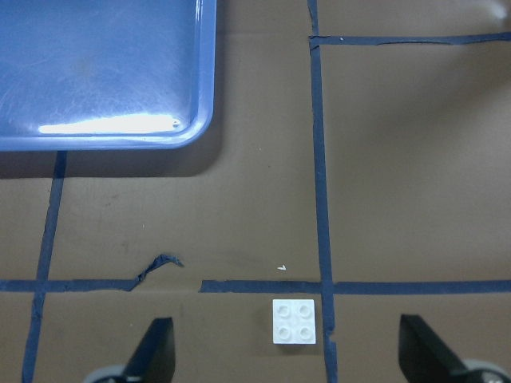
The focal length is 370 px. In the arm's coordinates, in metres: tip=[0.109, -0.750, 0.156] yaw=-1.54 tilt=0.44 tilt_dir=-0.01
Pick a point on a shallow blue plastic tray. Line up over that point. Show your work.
Shallow blue plastic tray: at (100, 73)
Where the gripper would land: (272, 322)
Gap right in the picture ≈ -0.163 m
Gap up in the picture ≈ 0.236 m
Picture right, in the arm's axes = (cos(yaw), sin(yaw)) = (cos(-1.54), sin(-1.54)) = (0.031, -1.000)
Picture up, in the arm's axes = (-sin(yaw), cos(yaw)) = (1.000, 0.031)
Move = gap right * picture right + gap up * picture up = -0.163 * (0.031, -1.000) + 0.236 * (1.000, 0.031) = (0.231, 0.170) m
New position = tip + move = (0.109, -0.750) + (0.231, 0.170) = (0.340, -0.580) m
Distance to move = sqrt(0.231^2 + 0.170^2) = 0.287 m
Lined up to begin with (within 0.02 m)? 0.287 >= 0.02, so no
